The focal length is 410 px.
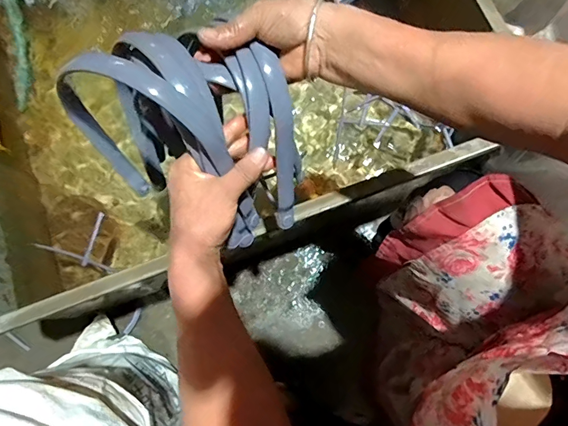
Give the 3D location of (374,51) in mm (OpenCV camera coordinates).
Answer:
(72, -129, 326)

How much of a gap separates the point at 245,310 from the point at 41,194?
0.435 m

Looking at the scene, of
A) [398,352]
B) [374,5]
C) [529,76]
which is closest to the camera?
[529,76]

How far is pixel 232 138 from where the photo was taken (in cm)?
36.8

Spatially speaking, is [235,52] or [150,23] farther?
[150,23]

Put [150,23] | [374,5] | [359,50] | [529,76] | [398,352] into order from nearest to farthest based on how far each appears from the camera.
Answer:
1. [529,76]
2. [359,50]
3. [398,352]
4. [150,23]
5. [374,5]

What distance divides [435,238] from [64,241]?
0.672 meters

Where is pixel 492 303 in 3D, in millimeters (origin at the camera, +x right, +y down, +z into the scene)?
(182, 79, 356)

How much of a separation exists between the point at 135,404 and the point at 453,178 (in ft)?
1.231

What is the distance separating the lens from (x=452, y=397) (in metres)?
0.227

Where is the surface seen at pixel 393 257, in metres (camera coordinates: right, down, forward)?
(0.107, 0.044, 0.397)

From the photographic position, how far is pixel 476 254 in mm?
341

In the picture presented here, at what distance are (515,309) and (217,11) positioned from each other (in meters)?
0.655

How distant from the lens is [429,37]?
316 mm

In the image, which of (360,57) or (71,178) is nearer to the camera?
(360,57)

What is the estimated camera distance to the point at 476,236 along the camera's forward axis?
0.335m

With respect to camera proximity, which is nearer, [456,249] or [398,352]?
[456,249]

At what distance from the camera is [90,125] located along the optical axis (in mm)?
404

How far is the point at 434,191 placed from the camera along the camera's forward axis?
0.368 metres

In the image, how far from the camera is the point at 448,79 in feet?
1.014

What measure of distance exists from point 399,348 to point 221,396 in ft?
0.975

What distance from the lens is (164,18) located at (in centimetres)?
72.1

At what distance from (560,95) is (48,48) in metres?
0.798
